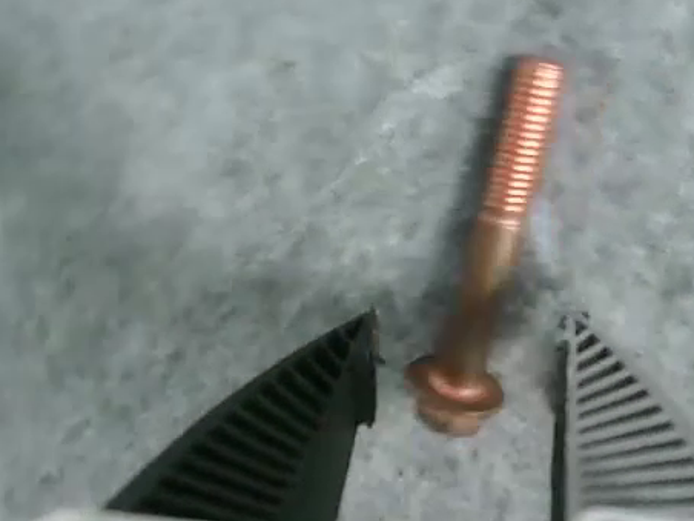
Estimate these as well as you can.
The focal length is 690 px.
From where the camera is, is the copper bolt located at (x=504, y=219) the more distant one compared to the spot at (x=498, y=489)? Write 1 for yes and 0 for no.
0
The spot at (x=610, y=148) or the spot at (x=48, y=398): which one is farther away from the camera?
The spot at (x=48, y=398).
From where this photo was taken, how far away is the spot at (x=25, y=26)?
14.6 centimetres.
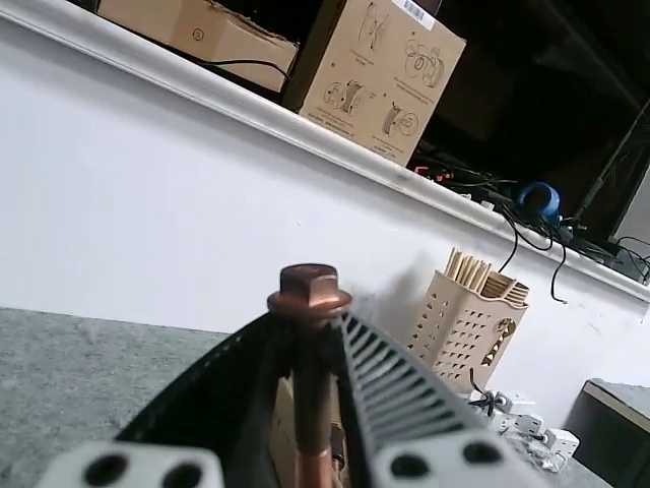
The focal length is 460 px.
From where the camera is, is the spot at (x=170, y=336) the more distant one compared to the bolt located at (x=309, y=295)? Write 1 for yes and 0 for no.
1
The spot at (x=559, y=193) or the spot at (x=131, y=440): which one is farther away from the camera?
The spot at (x=559, y=193).
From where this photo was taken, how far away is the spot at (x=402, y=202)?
60.8 centimetres.
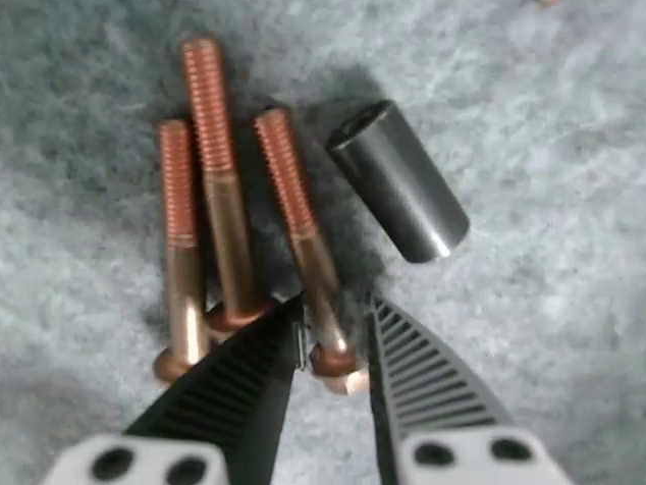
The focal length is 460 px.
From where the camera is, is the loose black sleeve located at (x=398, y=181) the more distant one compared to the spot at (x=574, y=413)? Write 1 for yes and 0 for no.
0
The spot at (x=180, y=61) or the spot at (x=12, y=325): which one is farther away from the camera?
The spot at (x=12, y=325).
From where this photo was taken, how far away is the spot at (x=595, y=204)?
11.7 centimetres.
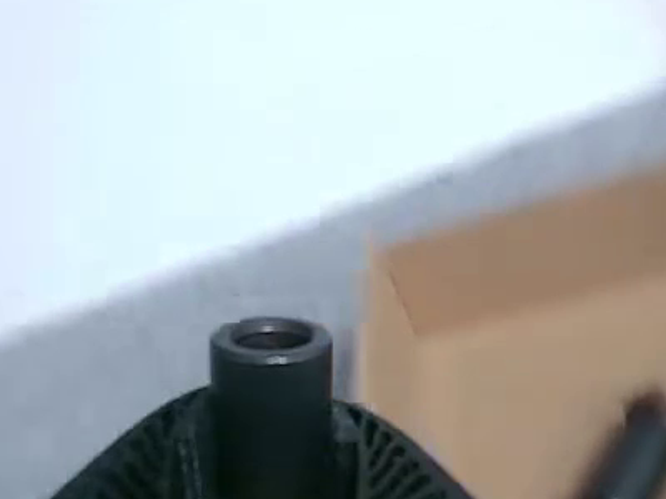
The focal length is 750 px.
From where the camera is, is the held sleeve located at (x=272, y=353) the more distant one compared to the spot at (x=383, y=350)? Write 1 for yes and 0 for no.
0
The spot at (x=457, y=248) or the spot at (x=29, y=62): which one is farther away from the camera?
The spot at (x=29, y=62).
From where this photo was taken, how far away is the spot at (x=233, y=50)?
40.1 centimetres.
